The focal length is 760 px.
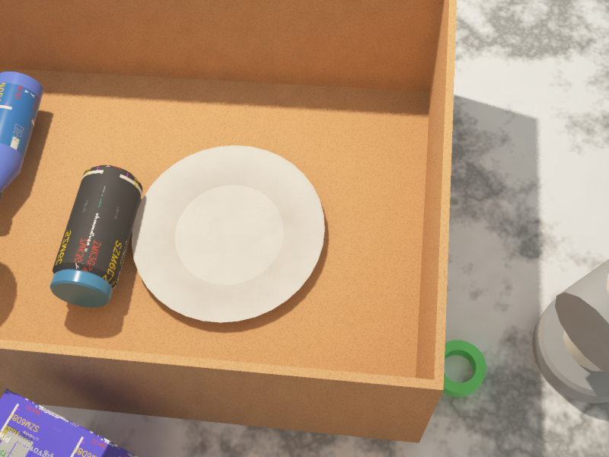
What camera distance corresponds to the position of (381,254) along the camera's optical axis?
0.796m

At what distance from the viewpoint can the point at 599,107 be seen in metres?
0.857

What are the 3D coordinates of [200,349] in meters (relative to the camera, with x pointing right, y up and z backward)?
(-0.104, -0.121, -0.765)

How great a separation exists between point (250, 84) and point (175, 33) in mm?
109

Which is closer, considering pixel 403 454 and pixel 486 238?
pixel 403 454

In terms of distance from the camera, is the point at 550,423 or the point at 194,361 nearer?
the point at 194,361

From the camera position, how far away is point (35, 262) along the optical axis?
32.14 inches

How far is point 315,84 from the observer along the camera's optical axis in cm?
88.7

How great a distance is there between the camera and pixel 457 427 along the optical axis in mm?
721

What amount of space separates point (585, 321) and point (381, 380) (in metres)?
0.196

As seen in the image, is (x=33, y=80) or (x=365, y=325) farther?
(x=33, y=80)

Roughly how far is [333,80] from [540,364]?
38.6 cm

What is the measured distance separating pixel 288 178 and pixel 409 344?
22.0 cm

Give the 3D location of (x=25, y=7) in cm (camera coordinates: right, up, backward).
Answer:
(-29.9, 23.7, -81.7)

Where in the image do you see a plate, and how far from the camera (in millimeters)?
[227, 234], 812 millimeters

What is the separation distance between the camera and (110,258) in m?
0.749

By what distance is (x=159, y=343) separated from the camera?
2.526ft

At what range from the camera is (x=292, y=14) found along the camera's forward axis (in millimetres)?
780

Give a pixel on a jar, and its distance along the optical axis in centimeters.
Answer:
[97, 237], 74.8 centimeters
